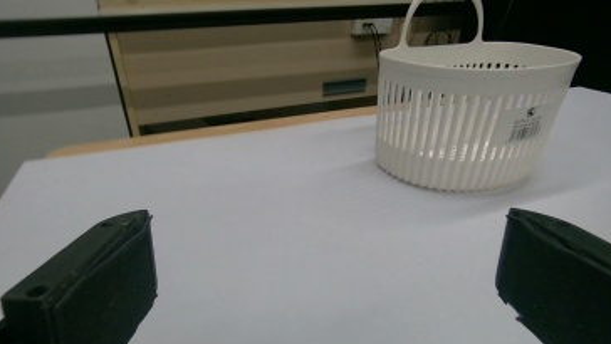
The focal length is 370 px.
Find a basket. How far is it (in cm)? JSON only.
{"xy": [472, 96], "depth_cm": 25.9}
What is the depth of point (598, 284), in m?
0.067
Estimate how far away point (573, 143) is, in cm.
39.8
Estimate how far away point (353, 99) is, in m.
1.669
